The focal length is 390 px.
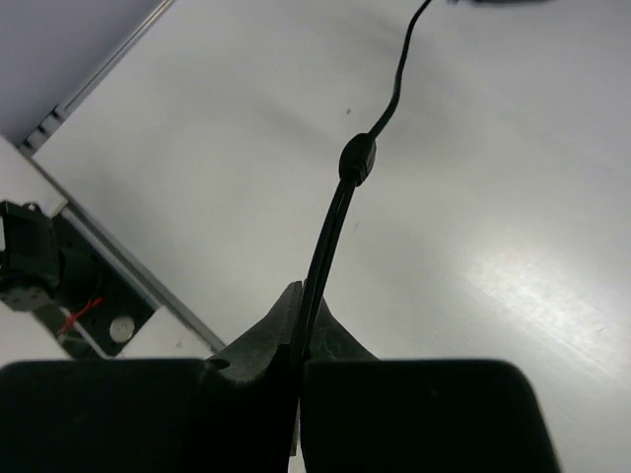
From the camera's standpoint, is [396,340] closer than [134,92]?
Yes

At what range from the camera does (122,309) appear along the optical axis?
0.444m

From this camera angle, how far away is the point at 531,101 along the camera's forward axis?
426mm

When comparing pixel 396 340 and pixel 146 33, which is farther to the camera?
pixel 146 33

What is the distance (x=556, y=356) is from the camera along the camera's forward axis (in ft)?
1.162

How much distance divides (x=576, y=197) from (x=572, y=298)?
0.337 ft

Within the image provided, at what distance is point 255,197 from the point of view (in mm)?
456

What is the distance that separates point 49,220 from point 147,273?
115mm

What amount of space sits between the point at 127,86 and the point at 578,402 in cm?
64.7

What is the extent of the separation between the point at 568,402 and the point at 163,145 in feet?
1.724

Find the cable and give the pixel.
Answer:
(330, 233)

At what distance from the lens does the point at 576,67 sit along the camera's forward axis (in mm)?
427

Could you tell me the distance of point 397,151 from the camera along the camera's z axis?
43.9 cm

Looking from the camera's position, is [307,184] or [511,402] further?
[307,184]

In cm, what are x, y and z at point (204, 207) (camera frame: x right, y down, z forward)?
(-13.5, -3.8, 46.5)

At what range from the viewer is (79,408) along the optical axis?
0.031 metres

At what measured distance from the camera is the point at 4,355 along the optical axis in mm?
461

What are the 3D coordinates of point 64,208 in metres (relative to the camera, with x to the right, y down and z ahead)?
(-0.331, -0.040, 0.505)
